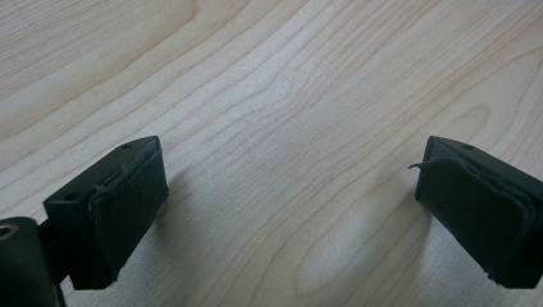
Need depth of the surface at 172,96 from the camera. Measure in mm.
Around 114 millimeters.

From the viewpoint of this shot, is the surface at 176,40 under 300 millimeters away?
yes

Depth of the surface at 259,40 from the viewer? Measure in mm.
That's 126 millimeters.

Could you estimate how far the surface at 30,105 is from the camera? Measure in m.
The camera is 0.11 meters from the surface at 30,105.

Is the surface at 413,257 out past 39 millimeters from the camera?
yes

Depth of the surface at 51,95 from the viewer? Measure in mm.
I'd estimate 113 millimeters.

